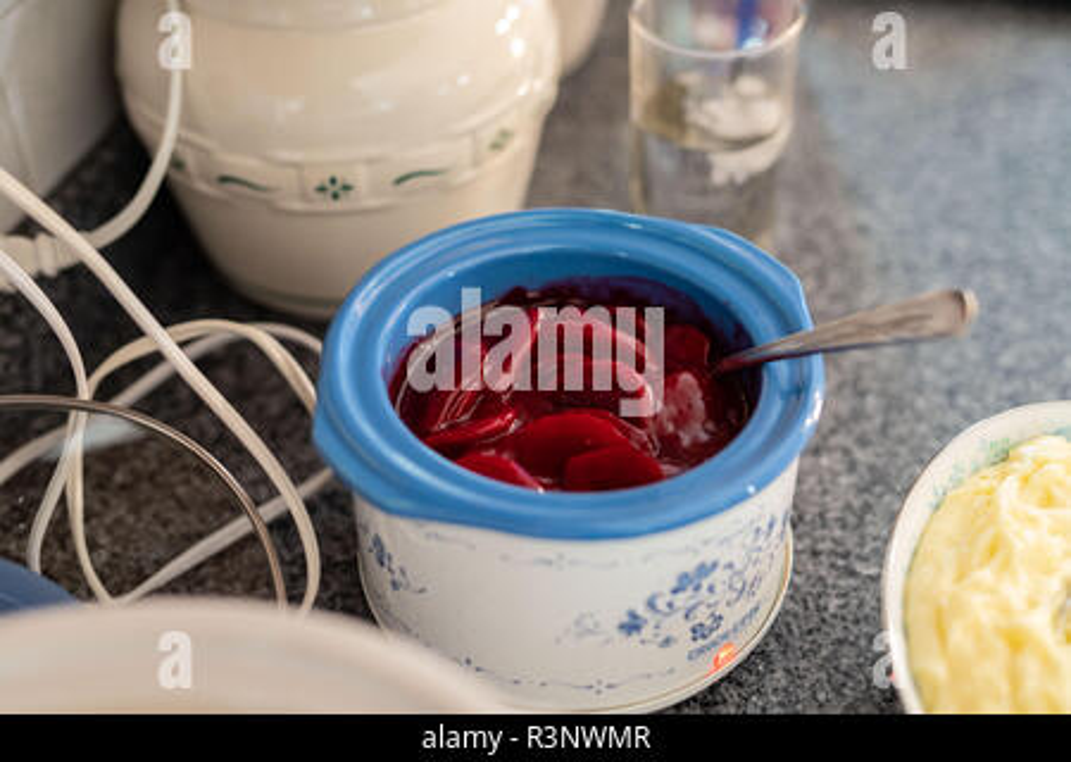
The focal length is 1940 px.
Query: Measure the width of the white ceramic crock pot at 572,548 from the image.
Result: Roughly 0.190 m.
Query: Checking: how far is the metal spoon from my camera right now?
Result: I'd estimate 0.721 m.
